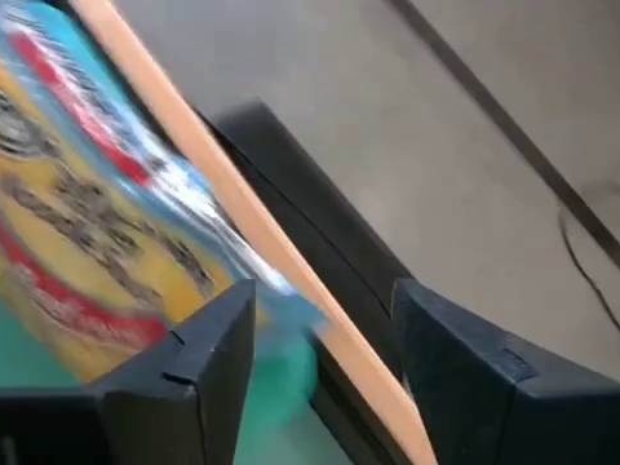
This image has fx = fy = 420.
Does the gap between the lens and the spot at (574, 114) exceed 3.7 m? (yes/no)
no
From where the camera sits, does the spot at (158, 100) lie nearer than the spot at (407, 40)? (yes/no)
yes
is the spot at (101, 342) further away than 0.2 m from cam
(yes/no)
no
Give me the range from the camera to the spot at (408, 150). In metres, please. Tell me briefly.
The depth of the spot at (408, 150) is 1.27 m.
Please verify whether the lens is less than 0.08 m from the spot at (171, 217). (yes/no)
no
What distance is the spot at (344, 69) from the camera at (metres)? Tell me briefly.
The distance between the lens and the spot at (344, 69) is 1.29 m.
